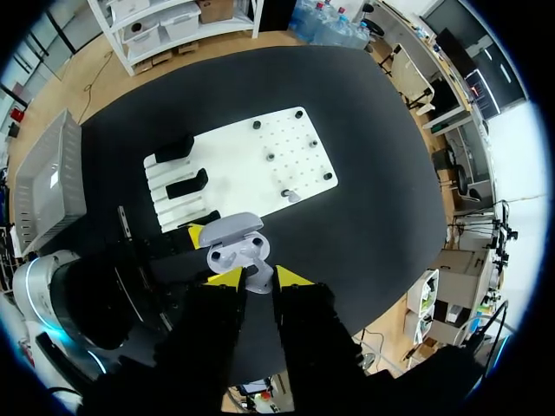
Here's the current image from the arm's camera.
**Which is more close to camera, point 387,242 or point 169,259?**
point 169,259

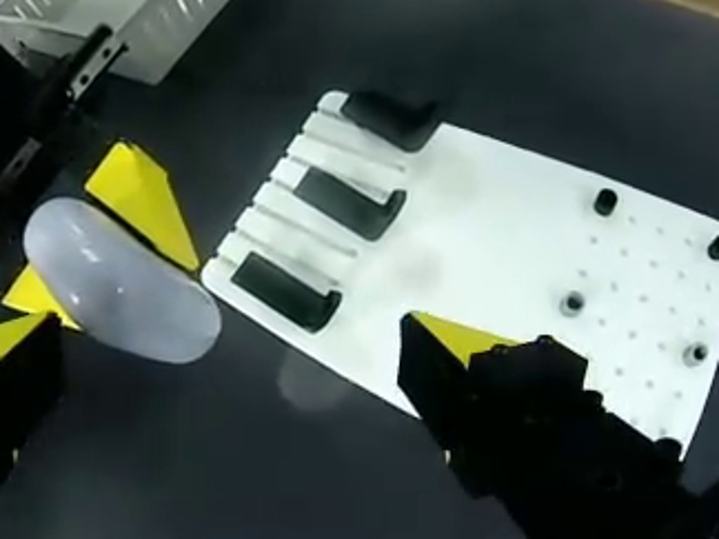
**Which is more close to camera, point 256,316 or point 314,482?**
point 314,482

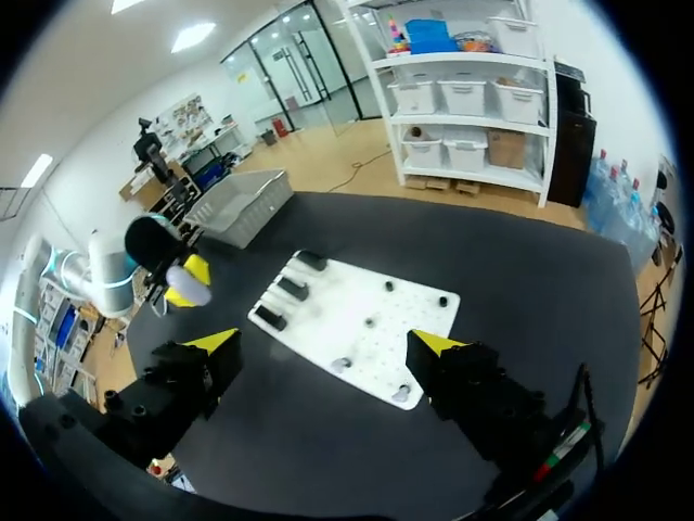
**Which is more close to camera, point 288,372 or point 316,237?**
point 288,372

